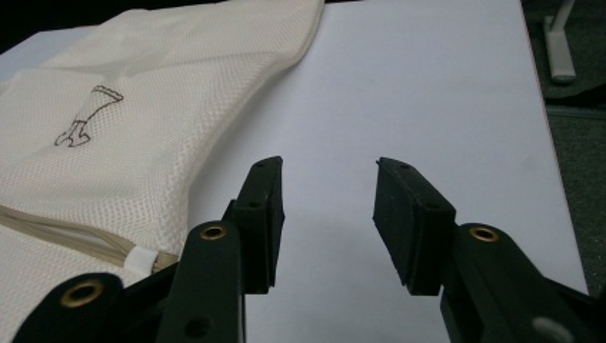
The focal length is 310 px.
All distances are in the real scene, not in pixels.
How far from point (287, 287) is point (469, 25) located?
0.289m

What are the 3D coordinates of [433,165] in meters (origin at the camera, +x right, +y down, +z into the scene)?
(0.083, -0.004, 0.195)

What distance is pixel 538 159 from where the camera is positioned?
18.3 cm

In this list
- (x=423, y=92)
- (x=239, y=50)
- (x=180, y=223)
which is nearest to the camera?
(x=180, y=223)

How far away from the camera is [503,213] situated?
166mm

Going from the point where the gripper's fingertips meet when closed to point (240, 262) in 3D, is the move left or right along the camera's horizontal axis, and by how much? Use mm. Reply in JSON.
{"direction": "left", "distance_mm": 21}

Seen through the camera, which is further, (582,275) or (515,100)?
(515,100)

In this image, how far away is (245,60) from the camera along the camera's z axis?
10.50 inches

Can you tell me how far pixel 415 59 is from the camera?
27.2 cm

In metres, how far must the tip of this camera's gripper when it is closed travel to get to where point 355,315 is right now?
0.073

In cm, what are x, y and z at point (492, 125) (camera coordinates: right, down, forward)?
(12.7, -3.1, 20.7)

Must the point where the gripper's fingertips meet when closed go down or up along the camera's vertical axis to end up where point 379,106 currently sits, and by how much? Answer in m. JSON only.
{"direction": "up", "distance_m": 0.057}

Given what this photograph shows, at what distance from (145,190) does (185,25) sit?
0.305m

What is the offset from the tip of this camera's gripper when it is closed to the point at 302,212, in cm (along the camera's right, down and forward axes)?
(-0.9, 1.9, 7.9)

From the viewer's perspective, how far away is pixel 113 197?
0.696ft

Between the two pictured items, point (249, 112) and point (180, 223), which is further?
point (249, 112)

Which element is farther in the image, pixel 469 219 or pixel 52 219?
pixel 52 219

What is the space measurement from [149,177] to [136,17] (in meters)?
0.386

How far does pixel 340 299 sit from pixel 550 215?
118 mm

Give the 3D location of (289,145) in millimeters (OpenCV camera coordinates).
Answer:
(-10, -19, 232)

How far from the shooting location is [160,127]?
27.4 cm

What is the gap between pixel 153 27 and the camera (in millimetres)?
436

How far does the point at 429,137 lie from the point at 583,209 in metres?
0.766

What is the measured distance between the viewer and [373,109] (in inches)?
9.42

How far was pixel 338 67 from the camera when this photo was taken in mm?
286

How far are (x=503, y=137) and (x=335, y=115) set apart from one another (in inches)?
4.55

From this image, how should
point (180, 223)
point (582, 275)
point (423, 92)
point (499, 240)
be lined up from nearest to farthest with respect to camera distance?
point (499, 240) → point (582, 275) → point (180, 223) → point (423, 92)
